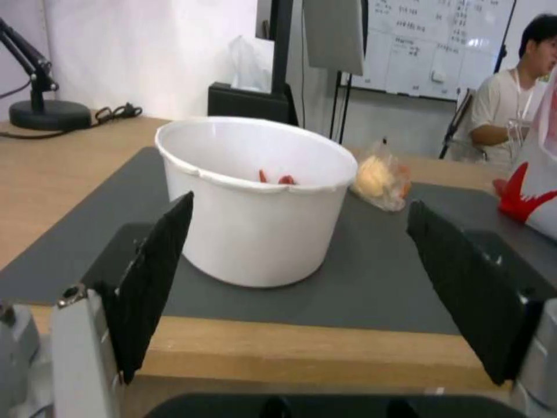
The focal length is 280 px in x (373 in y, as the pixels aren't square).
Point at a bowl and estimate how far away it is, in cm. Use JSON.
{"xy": [255, 197], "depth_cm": 24.7}
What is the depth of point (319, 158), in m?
0.39
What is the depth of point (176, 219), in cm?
11.4
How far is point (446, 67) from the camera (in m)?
2.80
